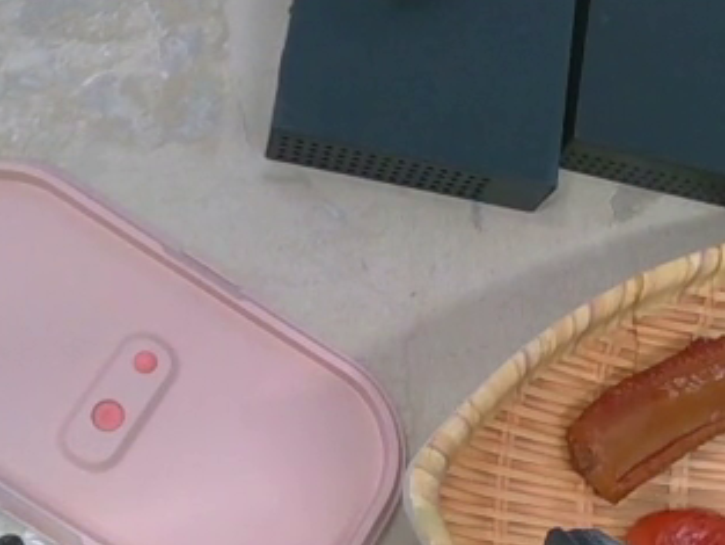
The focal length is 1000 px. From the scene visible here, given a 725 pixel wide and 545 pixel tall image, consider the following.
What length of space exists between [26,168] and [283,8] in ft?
0.364

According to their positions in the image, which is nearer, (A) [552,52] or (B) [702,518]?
(B) [702,518]

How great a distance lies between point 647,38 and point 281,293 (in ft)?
0.531

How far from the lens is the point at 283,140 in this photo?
342mm

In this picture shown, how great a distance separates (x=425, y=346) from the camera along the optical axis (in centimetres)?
34.9

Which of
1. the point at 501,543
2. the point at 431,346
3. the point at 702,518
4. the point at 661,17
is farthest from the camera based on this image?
the point at 661,17

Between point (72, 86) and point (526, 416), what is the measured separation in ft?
0.630

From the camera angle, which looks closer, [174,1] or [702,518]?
[702,518]

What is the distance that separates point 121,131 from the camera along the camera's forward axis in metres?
0.352

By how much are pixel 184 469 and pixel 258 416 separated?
30mm

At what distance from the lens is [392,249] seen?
35.7 cm

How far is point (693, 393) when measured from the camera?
0.324 m

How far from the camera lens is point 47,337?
1.057ft

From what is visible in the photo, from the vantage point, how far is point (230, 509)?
1.040 feet

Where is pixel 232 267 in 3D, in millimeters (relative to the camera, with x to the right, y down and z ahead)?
(-45, -1, 344)

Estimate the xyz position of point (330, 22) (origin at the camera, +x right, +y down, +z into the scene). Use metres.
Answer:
(-0.011, -0.084, 0.350)

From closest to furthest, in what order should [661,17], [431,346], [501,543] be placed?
[501,543]
[431,346]
[661,17]

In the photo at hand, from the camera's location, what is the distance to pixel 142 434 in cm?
31.8

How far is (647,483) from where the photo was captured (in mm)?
337

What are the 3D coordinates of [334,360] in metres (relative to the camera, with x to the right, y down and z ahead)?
(-0.009, 0.030, 0.335)

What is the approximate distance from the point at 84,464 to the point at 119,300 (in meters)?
0.055

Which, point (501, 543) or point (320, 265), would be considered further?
point (320, 265)
